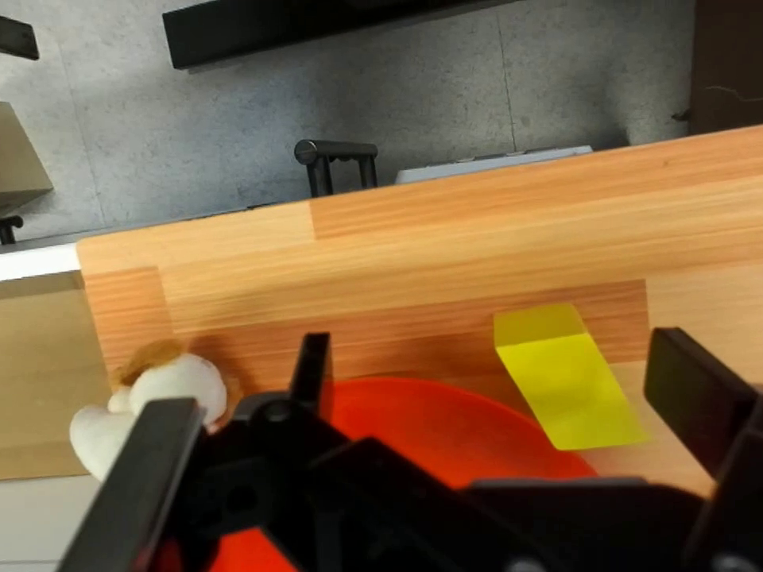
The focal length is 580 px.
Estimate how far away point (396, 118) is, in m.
0.80
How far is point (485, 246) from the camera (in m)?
0.22
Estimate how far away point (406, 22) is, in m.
0.76
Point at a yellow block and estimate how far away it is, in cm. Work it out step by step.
Location: (550, 356)
Opposite edges: (523, 309), (603, 446)
Size in pixels = sqrt((603 - 523)**2 + (446 - 309)**2) = 159 px
Actual size ~ 5.3 cm
Depth = focal length * actual size / size in pixels = 580 * 5.3 / 159 = 19.3 cm
